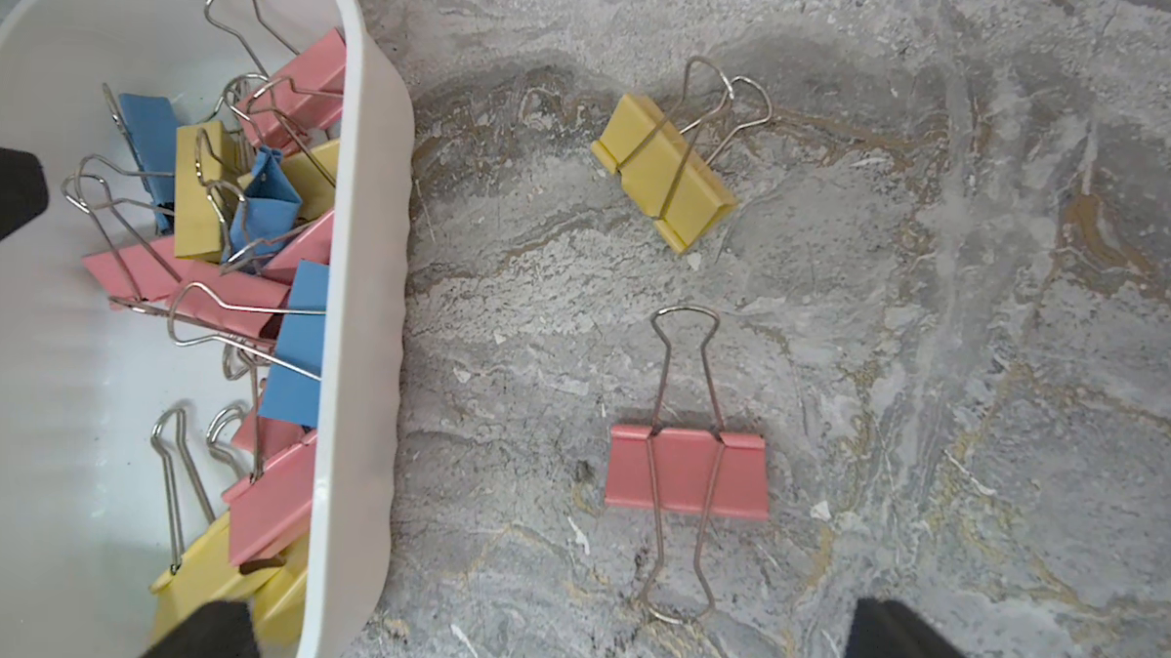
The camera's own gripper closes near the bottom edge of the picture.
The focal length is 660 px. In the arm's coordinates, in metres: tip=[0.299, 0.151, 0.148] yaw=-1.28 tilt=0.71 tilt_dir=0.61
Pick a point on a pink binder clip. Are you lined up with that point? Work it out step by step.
Pink binder clip: pixel (694, 471)
Spot straight below the gripper: (656, 512)
Error right in the image ≈ 0.012 m
Error up in the image ≈ 0.012 m
Image right, in the arm's axes = (cos(yaw), sin(yaw)) = (cos(-1.28), sin(-1.28)) = (0.287, -0.958)
Image up, in the arm's axes = (-sin(yaw), cos(yaw)) = (0.958, 0.287)
Move = error right · image right + error up · image up = 0.012 · (0.287, -0.958) + 0.012 · (0.958, 0.287) = (0.015, -0.008) m
Target = tip + move = (0.299, 0.151) + (0.015, -0.008) = (0.314, 0.143) m
Length of the move = √(0.015² + (-0.008)²) = 0.017 m
Lined up (within 0.02 m)? 0.017 < 0.02, so yes
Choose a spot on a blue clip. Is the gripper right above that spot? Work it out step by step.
Blue clip: pixel (291, 397)
Spot straight below the gripper: (656, 512)
Error right in the image ≈ -0.117 m
Error up in the image ≈ 0.032 m
Image right, in the arm's axes = (cos(yaw), sin(yaw)) = (cos(-1.28), sin(-1.28)) = (0.287, -0.958)
Image up, in the arm's axes = (-sin(yaw), cos(yaw)) = (0.958, 0.287)
Move = error right · image right + error up · image up = -0.117 · (0.287, -0.958) + 0.032 · (0.958, 0.287) = (-0.003, 0.121) m
Target = tip + move = (0.299, 0.151) + (-0.003, 0.121) = (0.296, 0.272) m
Length of the move = √((-0.003)² + 0.121²) = 0.121 m
Lined up (within 0.02 m)? 0.121 ≥ 0.02, so no
